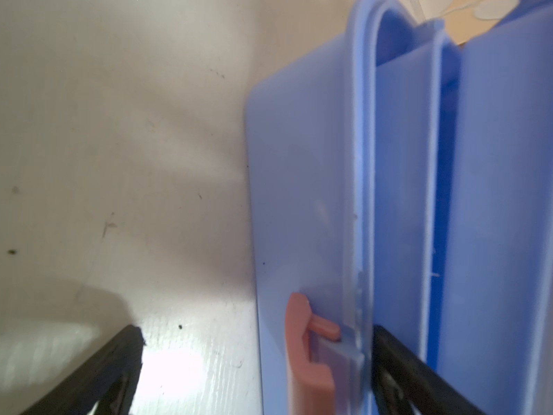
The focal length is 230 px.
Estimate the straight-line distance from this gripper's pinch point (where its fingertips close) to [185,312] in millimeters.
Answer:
40

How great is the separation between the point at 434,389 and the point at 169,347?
10.3 cm

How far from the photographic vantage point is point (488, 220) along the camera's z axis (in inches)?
3.40

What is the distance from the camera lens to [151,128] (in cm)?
9.4

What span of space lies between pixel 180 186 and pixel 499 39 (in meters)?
0.124

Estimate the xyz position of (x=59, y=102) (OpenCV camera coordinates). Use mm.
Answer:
(-75, -34, 73)

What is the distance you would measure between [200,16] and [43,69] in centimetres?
6.9

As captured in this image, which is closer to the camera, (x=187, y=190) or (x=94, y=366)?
(x=94, y=366)

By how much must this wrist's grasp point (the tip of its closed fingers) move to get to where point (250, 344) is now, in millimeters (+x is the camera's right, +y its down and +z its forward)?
(-7, 29, 50)

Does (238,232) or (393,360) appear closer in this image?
(393,360)

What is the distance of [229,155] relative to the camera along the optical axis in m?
0.123

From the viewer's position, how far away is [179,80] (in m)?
0.101

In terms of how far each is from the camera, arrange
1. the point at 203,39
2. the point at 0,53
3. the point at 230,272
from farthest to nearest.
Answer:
the point at 230,272, the point at 203,39, the point at 0,53

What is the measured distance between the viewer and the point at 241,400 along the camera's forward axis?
0.464 ft

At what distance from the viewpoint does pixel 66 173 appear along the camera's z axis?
0.247 ft

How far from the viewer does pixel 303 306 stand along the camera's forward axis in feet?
0.331

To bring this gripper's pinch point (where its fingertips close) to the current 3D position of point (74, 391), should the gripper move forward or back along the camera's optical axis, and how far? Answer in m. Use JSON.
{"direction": "back", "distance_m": 0.037}

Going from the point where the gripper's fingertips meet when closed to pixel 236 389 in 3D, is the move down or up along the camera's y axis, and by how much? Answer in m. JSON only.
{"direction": "down", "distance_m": 0.052}

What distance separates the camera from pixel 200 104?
0.357ft

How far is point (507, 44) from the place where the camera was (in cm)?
7.8

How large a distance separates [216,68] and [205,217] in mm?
70

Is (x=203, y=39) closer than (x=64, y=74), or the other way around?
(x=64, y=74)

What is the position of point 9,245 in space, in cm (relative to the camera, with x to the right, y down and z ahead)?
(-8.6, 1.2, 6.6)

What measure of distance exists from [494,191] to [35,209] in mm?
153

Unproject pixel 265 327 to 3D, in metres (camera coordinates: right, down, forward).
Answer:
(-0.007, 0.067, 0.139)

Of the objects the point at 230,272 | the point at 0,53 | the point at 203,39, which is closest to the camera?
the point at 0,53

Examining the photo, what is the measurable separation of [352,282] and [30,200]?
0.111 m
